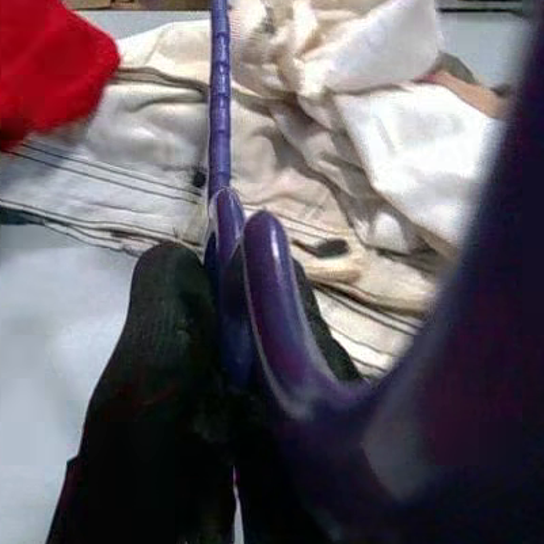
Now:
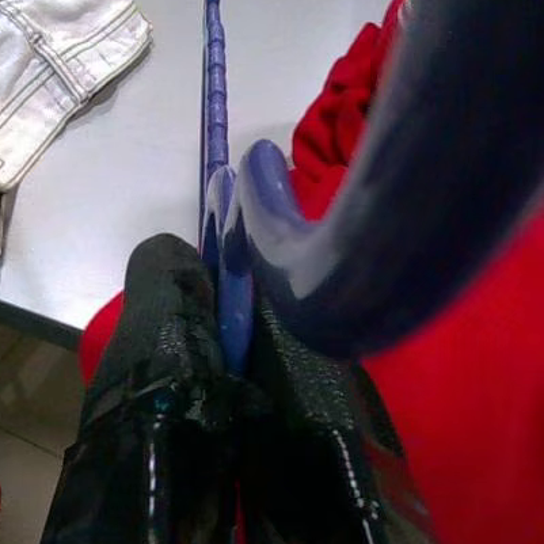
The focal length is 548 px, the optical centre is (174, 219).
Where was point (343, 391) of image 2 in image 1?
on the gripper
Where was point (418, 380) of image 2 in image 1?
out of view
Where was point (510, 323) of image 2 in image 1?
out of view
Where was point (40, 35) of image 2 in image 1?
out of view
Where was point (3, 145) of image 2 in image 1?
out of view
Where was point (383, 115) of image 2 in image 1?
on the gripper
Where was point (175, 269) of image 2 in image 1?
on the gripper
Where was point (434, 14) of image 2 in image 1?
moved
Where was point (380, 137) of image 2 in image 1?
on the gripper
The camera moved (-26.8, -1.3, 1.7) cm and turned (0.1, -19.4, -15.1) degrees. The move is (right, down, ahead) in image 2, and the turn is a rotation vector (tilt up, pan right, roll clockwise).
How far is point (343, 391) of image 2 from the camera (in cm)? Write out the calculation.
Match in image 1: it moves with the camera, so can't triangulate
Estimated depth ≈ 6.1 cm
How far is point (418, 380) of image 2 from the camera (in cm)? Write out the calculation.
Match in image 1: out of view, so can't triangulate
Estimated depth ≈ 15.3 cm
